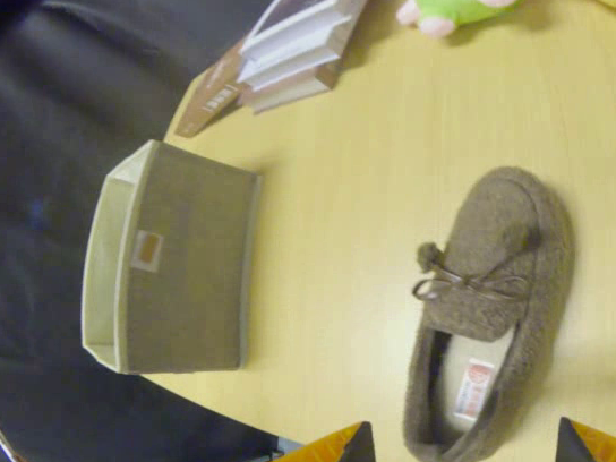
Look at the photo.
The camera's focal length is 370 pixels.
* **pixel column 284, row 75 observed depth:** 496 millimeters.
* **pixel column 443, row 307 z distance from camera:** 209 millimeters.
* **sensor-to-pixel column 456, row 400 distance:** 218 millimeters.
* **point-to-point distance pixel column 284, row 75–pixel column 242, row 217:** 232 millimeters.
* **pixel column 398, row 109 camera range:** 391 millimeters.
